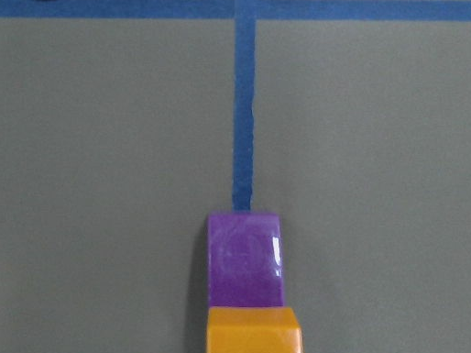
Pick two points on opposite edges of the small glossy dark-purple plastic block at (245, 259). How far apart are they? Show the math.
Physical span ≈ 3.1 cm
Edges: (209, 259), (281, 259)
Span in pixels = 281 - 209 = 72 px
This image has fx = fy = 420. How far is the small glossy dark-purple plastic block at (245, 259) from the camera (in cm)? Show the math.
Depth = focal length × physical span / span in pixels = 420 × 3.1 / 72 = 18.1 cm
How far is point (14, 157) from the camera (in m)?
0.205
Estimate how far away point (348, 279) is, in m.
0.205
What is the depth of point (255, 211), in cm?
20.4
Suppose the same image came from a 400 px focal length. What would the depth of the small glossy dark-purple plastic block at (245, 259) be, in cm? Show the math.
Depth = focal length × physical span / span in pixels = 400 × 3.1 / 72 = 17.2 cm
